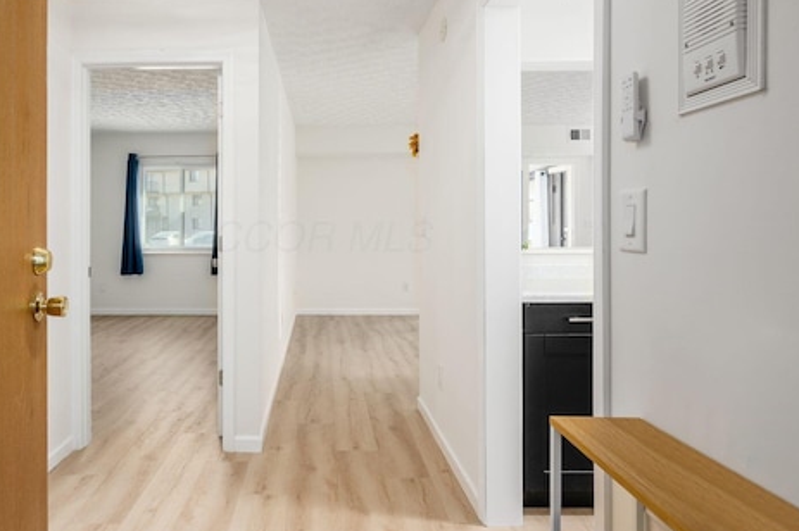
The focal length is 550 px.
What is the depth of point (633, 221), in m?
1.13
